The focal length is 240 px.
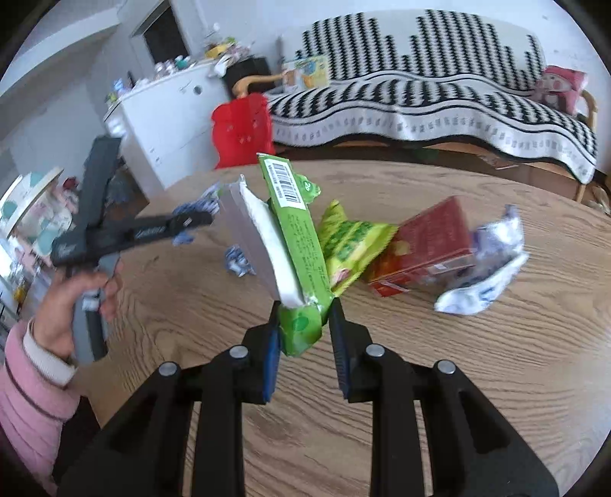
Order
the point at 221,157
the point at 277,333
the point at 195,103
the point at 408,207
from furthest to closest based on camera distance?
the point at 195,103, the point at 221,157, the point at 408,207, the point at 277,333

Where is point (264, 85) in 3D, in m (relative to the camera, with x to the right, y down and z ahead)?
(-0.240, -0.957, 1.098)

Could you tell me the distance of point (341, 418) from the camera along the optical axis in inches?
5.25

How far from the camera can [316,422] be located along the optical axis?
135 millimetres

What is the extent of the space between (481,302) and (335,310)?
12.1cm

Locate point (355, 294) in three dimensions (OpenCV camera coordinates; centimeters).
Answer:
(4.4, 3.8, 20.2)

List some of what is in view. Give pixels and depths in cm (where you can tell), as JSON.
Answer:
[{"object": "red box", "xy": [427, 244], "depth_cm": 14.9}, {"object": "torn green carton", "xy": [293, 228], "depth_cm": 12.4}, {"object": "crumpled white wrapper", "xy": [484, 263], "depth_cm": 13.1}, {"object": "pink sleeve", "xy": [26, 389]}]

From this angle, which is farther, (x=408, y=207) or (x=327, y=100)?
(x=327, y=100)

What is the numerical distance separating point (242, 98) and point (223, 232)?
81.3cm

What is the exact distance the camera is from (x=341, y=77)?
3.361 ft

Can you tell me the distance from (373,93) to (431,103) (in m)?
0.215

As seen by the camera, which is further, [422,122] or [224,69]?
[224,69]

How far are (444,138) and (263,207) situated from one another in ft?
2.627

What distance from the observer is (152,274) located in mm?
310

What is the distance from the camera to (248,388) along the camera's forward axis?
6.3 centimetres

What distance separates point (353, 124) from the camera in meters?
0.760

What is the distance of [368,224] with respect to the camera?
0.629 feet

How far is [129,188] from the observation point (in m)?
2.318
